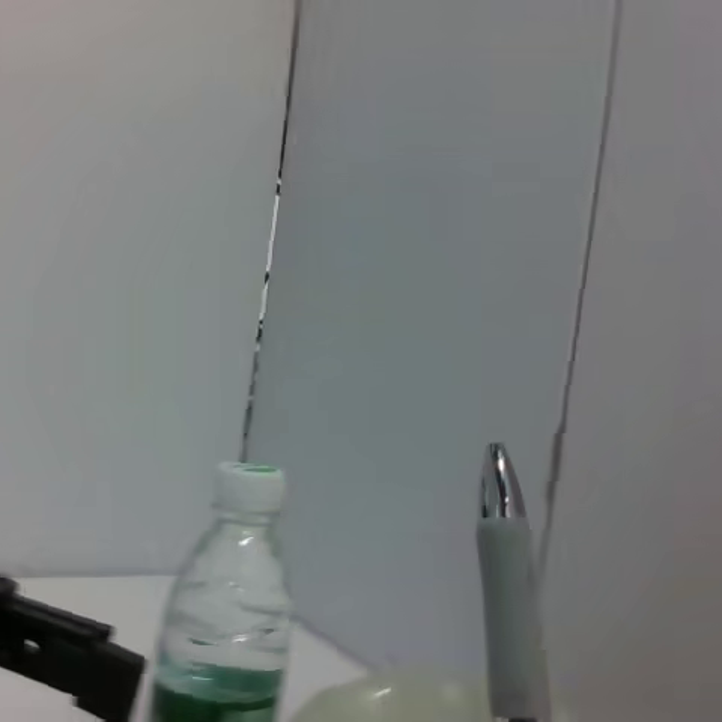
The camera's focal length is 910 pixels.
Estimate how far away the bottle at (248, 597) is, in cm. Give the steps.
Real size ≈ 5.1 cm
Edge pixels: (174, 589), (289, 602)
Apparent size = √((289 − 174)² + (602 − 589)²) = 116 px
Distance = focal length × real size ÷ apparent size = 910 × 5.1 ÷ 116 = 40.0 cm
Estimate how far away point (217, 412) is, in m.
0.878
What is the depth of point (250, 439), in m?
0.889
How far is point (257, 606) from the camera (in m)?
0.393
